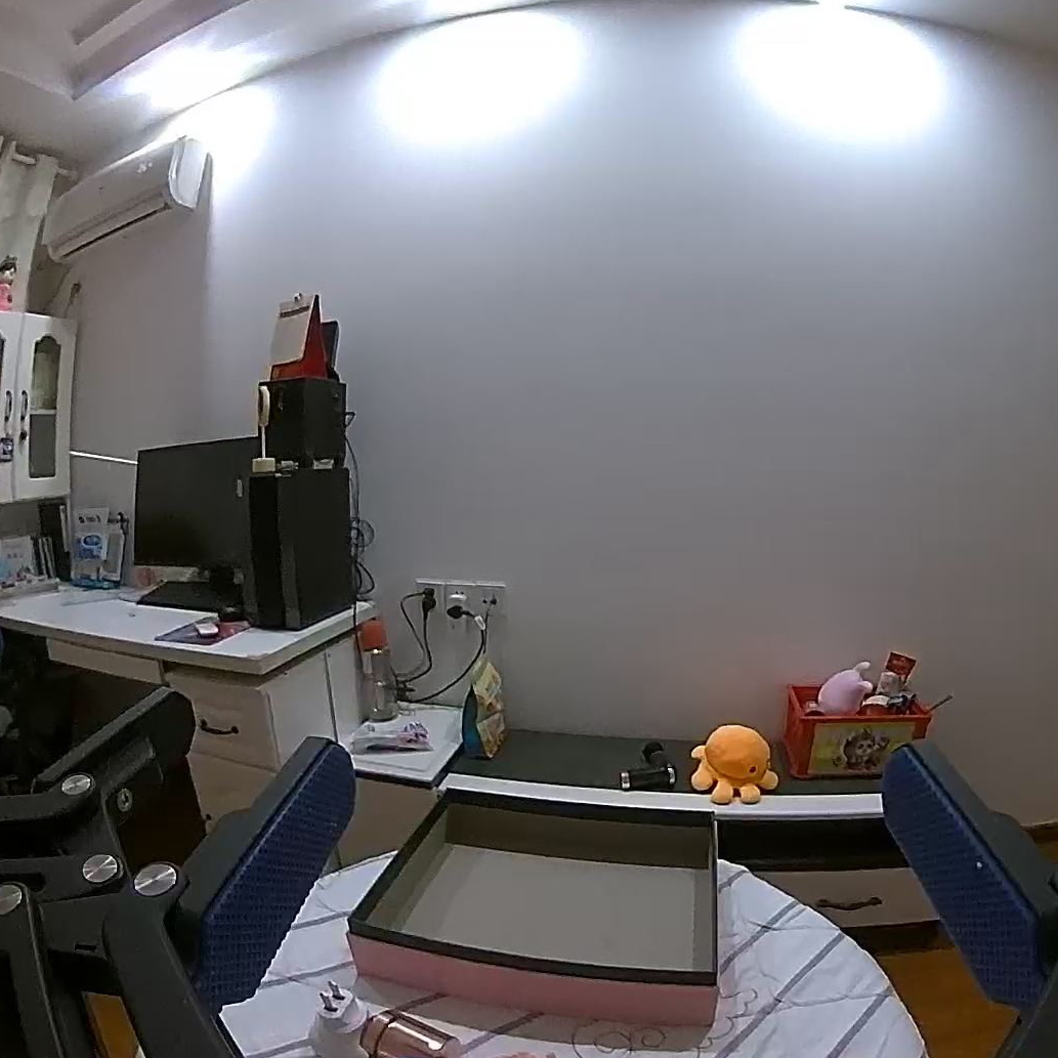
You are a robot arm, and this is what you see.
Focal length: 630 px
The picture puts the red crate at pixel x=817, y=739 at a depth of 1.3 meters.
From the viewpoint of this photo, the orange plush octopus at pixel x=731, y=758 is 1.3 meters away.
